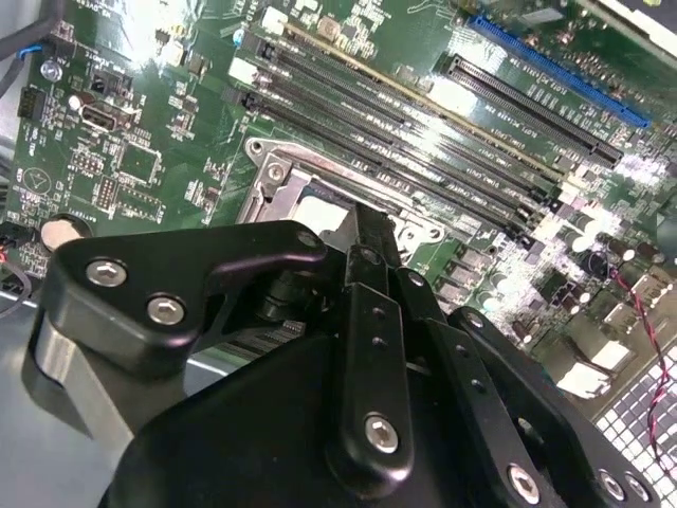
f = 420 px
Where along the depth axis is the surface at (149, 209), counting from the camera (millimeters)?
200 millimeters

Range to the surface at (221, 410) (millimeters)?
64 millimeters

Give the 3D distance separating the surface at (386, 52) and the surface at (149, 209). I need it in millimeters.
129 millimeters

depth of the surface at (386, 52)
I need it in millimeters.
173 millimeters

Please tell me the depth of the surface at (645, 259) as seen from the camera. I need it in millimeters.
211 millimeters

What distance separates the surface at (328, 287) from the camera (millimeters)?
115 millimeters

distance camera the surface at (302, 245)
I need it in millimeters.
110 millimeters

